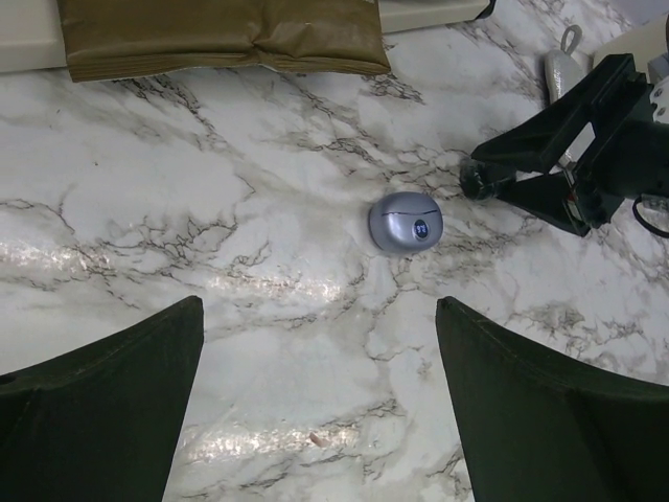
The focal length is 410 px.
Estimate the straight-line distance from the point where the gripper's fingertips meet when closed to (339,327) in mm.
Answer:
148

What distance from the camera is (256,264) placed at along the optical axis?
0.267 m

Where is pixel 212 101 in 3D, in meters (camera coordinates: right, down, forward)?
(-0.081, -0.100, 0.266)

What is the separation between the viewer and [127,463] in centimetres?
9.5

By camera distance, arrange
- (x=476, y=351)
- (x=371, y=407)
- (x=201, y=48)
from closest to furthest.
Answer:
(x=476, y=351)
(x=201, y=48)
(x=371, y=407)

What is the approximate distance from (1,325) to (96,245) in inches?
2.21

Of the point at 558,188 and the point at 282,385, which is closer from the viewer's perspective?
the point at 282,385

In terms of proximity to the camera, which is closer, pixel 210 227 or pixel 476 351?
pixel 476 351

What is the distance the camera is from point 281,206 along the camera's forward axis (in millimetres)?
282

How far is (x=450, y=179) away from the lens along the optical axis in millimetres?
376

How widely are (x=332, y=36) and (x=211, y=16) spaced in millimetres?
73

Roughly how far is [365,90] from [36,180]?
0.240 metres

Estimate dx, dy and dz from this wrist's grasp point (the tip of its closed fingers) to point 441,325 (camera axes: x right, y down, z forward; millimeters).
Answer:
(43, 6, -7)

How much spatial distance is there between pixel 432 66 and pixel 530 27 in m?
0.203

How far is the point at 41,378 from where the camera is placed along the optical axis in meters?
0.077

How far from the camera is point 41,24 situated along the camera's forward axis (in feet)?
0.632

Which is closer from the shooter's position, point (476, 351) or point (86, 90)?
point (476, 351)

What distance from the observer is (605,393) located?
6.2 centimetres

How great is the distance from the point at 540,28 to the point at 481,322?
1.756 feet

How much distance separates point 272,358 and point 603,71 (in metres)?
0.316

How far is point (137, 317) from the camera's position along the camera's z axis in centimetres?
22.6

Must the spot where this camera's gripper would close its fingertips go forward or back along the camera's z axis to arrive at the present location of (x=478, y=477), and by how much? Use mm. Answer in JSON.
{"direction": "back", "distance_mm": 42}

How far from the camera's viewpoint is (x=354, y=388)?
29.3 centimetres

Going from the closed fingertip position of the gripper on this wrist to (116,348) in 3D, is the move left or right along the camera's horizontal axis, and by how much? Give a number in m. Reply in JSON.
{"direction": "left", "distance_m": 0.046}

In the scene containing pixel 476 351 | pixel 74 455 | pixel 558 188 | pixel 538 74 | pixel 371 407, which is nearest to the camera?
pixel 74 455

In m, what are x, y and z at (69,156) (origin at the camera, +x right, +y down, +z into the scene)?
(-0.145, -0.054, 0.219)

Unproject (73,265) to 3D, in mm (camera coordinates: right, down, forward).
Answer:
(-139, 5, 214)
